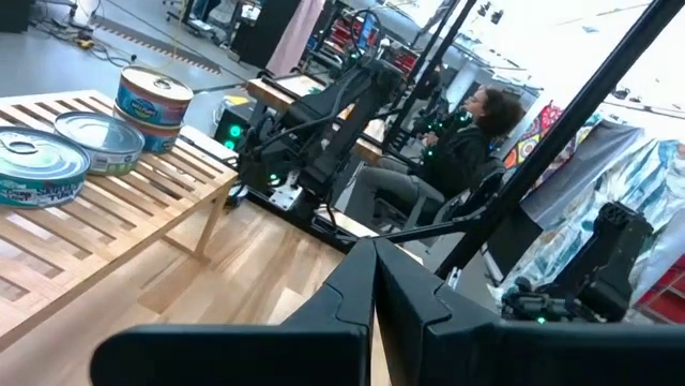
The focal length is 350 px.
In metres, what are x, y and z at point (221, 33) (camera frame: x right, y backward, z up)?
(-1.893, -5.281, 2.486)

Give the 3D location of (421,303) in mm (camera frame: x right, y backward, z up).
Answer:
(14, -65, -20)

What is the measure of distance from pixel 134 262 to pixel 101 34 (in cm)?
430.3

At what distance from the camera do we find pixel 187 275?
1.801ft

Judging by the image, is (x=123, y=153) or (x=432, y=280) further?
(x=123, y=153)

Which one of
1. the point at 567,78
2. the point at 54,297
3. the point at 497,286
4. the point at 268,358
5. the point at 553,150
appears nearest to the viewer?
the point at 268,358

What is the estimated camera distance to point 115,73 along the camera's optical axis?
3137 millimetres

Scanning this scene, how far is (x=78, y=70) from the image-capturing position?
2.84 m

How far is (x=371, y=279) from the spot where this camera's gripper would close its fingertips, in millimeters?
34

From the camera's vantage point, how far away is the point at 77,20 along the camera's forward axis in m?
3.55

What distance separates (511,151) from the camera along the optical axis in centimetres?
516.6

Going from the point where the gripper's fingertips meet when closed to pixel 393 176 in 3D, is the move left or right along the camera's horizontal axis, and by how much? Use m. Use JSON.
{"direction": "right", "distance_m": 0.304}

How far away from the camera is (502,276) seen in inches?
140.22

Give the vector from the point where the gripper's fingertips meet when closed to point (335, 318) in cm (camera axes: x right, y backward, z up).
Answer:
(-1.2, 5.0, -0.2)

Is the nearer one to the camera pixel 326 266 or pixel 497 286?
pixel 326 266

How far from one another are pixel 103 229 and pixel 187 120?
120.26 inches

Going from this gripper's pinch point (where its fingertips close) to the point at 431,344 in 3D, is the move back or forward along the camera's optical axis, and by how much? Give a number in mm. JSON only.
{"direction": "back", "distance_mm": 53}

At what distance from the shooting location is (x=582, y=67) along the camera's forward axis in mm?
4547

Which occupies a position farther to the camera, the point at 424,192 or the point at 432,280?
the point at 424,192

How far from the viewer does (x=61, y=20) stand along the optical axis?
3395mm

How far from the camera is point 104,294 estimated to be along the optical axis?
17.83 inches

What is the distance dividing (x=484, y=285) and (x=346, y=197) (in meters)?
1.94

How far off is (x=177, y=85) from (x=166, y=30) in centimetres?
534.5

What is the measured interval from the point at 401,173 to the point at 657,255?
1.74 m

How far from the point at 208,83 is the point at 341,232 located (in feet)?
12.63

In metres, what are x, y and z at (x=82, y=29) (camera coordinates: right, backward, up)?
(-2.688, -3.523, 1.710)

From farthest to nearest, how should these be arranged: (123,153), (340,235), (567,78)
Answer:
(567,78) → (340,235) → (123,153)
